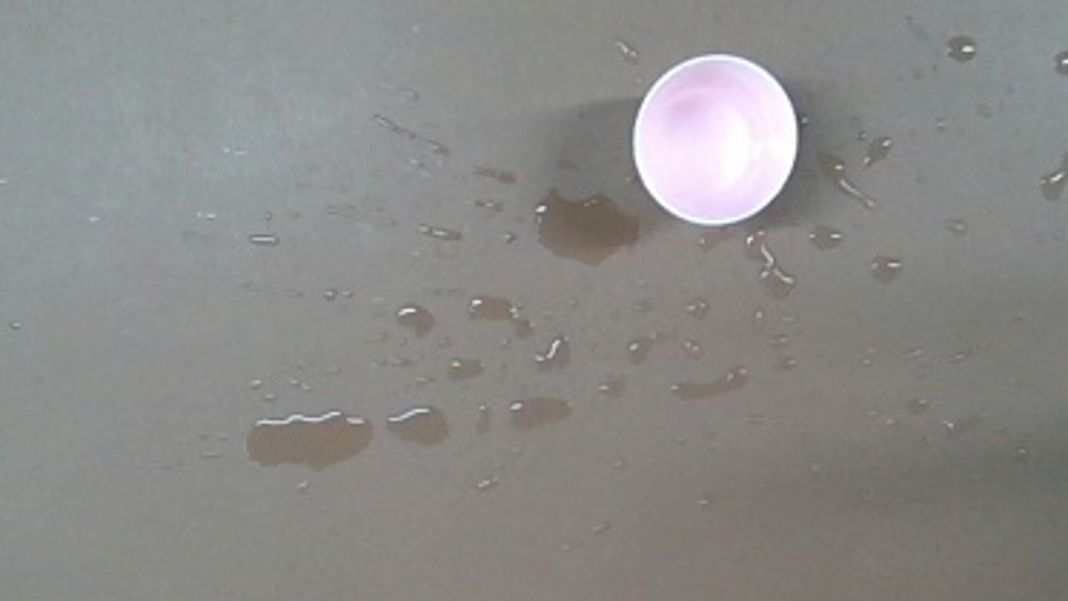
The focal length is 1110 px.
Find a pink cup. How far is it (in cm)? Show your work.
Pixel: (714, 127)
Endpoints: (677, 216), (752, 65)
Size in pixels = √((752 - 677)² + (216 - 65)²) = 169 px
Actual size ≈ 8.3 cm
Distance from the camera = focal length × actual size / size in pixels = 1110 × 8.3 / 169 = 54.5 cm
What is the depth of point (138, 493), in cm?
65.6
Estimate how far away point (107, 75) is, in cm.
60.0
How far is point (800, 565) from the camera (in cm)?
65.3
